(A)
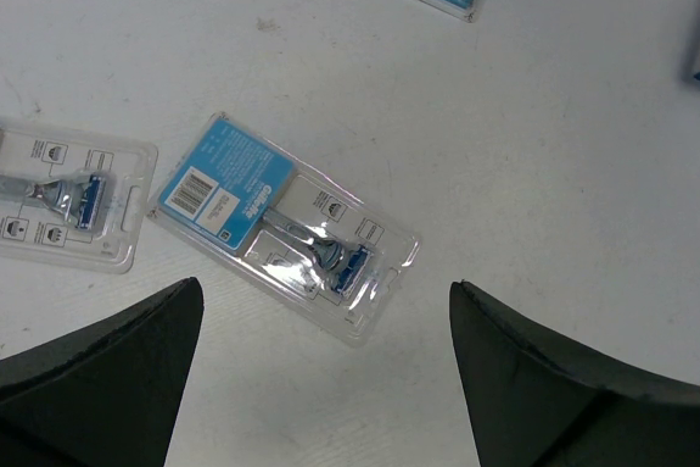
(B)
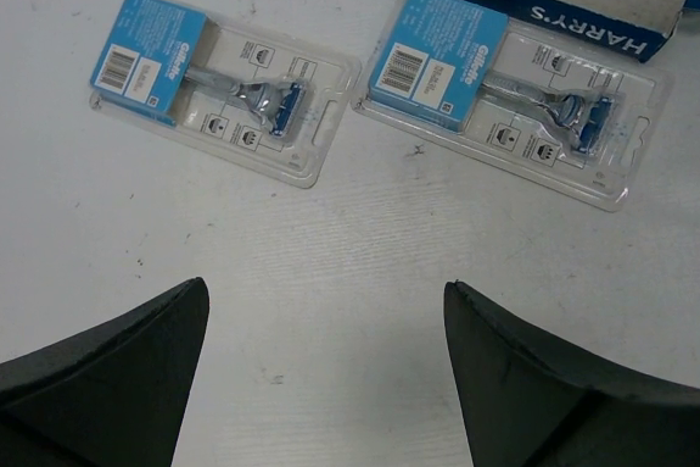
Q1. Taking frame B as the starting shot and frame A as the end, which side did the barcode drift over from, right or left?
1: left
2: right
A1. 2

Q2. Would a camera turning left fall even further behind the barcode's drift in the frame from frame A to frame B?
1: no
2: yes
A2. 2

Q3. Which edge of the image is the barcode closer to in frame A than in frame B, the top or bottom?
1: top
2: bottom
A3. 2

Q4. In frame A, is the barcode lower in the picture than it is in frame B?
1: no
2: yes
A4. 2

